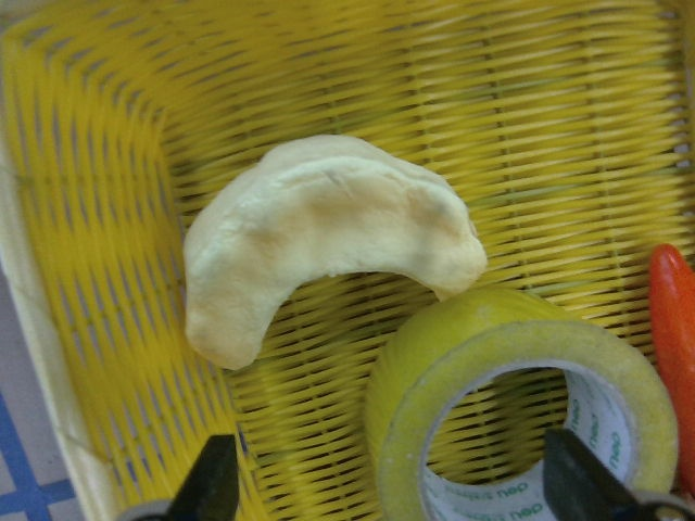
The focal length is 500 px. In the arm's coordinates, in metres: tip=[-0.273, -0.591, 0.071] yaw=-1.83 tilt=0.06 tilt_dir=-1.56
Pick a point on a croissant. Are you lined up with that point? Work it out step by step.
Croissant: pixel (325, 216)
Spot straight below the gripper: (377, 408)
Gap right in the image ≈ -0.018 m
Gap up in the image ≈ 0.073 m
Image right, in the arm's axes = (cos(yaw), sin(yaw)) = (cos(-1.83), sin(-1.83)) = (-0.256, -0.967)
Image up, in the arm's axes = (-sin(yaw), cos(yaw)) = (0.967, -0.256)
Move = gap right × image right + gap up × image up = -0.018 × (-0.256, -0.967) + 0.073 × (0.967, -0.256) = (0.075, -0.001) m
Goal = tip + move = (-0.273, -0.591) + (0.075, -0.001) = (-0.198, -0.592) m
Length of the move = √(0.075² + (-0.001)²) = 0.075 m
Lined up (within 0.02 m)? 0.075 ≥ 0.02, so no
